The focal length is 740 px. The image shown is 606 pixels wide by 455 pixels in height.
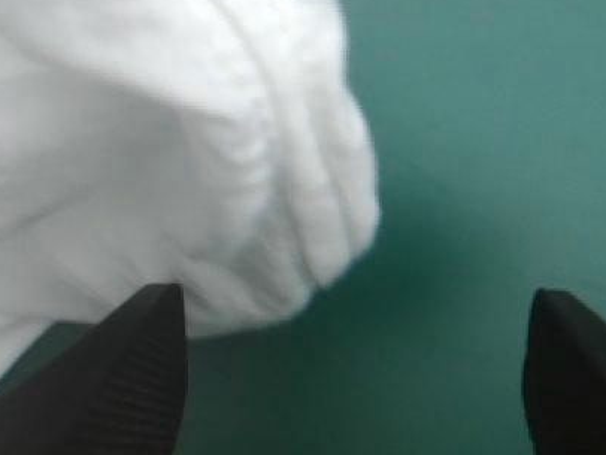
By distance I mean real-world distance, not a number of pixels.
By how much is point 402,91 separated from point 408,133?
1.0cm

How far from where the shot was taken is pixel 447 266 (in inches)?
6.99

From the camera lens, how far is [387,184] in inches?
6.88

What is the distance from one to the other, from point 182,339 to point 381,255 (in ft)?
0.220

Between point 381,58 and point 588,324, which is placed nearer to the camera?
point 588,324

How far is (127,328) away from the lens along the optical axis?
104 millimetres

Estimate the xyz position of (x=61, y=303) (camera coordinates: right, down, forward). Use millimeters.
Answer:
(-52, 16, 167)

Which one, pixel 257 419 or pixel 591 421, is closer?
pixel 591 421

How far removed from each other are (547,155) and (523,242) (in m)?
0.022

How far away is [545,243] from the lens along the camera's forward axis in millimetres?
177

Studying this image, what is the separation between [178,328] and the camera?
119 millimetres

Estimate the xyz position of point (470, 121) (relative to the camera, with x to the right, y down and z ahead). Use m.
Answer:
(0.040, -0.025, 0.173)

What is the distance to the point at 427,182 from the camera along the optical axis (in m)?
0.175

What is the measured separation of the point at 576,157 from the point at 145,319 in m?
0.115

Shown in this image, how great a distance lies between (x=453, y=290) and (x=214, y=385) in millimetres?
60

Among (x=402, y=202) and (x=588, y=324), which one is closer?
(x=588, y=324)

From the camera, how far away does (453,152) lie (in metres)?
0.174

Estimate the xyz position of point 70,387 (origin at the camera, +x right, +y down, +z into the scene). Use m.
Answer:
(-0.027, 0.018, 0.090)

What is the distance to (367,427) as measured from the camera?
0.181 meters

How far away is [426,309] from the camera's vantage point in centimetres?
17.9
